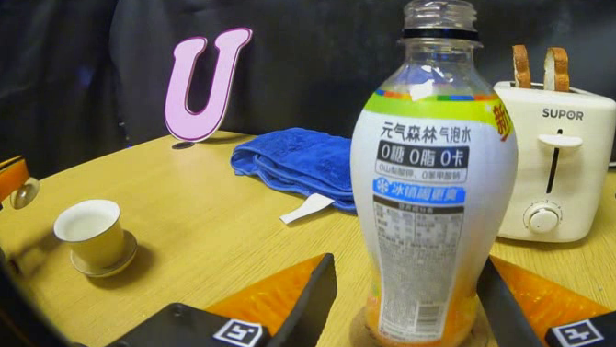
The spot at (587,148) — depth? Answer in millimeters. 155 millimeters
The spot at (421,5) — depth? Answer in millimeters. 80 millimeters
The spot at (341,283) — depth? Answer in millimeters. 245 millimeters
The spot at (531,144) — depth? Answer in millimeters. 187 millimeters
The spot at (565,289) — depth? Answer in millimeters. 81 millimeters
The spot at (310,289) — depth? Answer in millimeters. 123 millimeters
